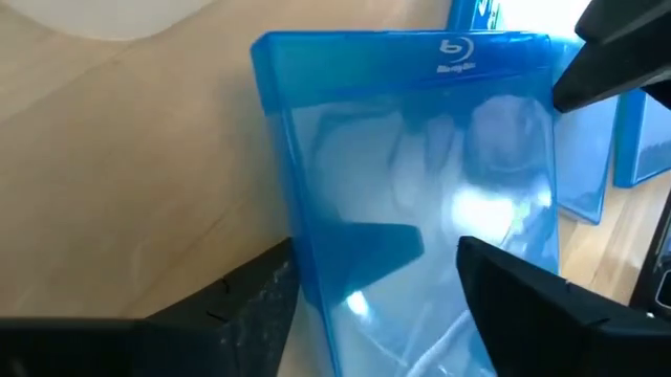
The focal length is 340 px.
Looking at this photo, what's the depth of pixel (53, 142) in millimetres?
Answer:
Around 75 mm.
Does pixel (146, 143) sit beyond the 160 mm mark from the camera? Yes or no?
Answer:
no
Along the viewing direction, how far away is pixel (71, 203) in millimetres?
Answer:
It's roughly 77 mm from the lens.
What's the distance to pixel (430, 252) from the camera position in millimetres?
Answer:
Estimated at 123 mm.
